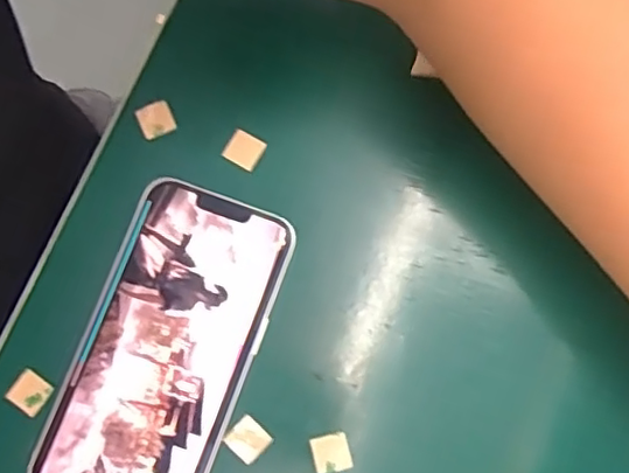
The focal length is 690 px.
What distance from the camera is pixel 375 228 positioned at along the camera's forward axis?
1.023 ft

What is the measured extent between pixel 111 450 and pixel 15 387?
0.053 metres

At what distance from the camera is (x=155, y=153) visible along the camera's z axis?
0.324 metres

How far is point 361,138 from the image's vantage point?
0.325m

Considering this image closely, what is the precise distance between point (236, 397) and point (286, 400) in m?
0.022

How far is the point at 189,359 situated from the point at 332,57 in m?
0.155

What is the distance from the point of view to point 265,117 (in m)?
0.326

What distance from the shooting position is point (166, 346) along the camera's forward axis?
0.961ft

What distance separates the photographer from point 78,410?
0.288 meters

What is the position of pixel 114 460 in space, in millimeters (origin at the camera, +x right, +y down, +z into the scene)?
(-83, 94, 283)

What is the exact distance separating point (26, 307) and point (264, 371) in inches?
4.39

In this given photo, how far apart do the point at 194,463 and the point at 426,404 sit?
102mm

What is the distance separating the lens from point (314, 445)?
290 mm

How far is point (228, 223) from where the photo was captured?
304 mm

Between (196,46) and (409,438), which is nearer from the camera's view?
(409,438)

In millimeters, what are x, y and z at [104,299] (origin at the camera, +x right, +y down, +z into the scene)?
(-92, 28, 299)

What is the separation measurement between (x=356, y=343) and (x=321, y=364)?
0.059ft

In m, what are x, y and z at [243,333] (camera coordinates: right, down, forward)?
(-0.031, 0.042, 0.296)

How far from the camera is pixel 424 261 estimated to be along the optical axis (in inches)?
12.20

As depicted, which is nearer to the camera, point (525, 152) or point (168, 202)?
point (525, 152)
